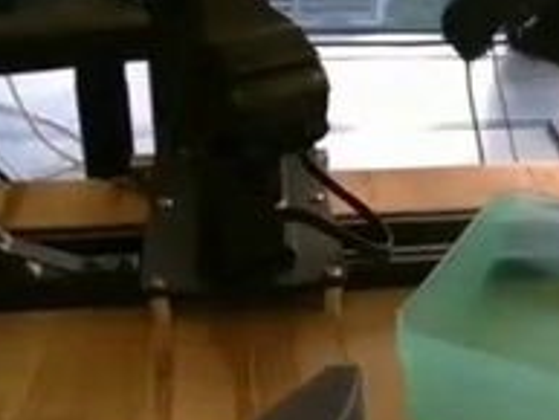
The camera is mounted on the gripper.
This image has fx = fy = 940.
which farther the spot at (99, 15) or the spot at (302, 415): The spot at (99, 15)
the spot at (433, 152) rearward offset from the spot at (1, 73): 1.871 m
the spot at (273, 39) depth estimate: 0.561 m
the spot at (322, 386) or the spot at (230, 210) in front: The spot at (322, 386)
